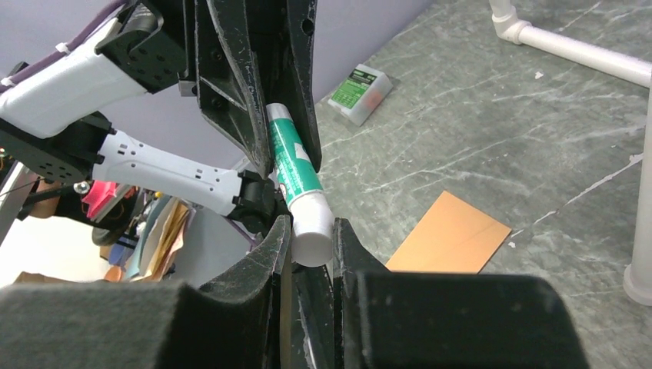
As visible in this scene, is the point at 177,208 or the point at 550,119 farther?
the point at 177,208

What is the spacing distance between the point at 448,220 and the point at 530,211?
0.101 meters

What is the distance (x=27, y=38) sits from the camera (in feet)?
1.950

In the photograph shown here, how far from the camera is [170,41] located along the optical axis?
0.864 feet

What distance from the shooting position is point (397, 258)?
0.487 meters

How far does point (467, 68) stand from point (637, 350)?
44.0 cm

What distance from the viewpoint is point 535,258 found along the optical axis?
1.262 feet

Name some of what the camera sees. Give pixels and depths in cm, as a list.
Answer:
- cap (311, 226): 13.7 cm

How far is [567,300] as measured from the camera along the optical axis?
0.350 metres

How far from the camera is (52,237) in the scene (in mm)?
2416

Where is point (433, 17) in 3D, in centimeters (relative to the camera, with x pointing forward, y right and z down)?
(68.2, 20.8, -34.1)

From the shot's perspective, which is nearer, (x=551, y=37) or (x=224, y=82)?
(x=224, y=82)

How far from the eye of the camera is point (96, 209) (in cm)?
131.3

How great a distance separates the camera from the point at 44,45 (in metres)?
0.609

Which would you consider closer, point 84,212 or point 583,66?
point 583,66

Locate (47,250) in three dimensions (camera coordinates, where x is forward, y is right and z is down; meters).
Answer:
(2.366, -2.043, 0.488)

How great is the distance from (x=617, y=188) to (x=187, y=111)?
76.2 cm

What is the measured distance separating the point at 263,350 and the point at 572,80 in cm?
54.6
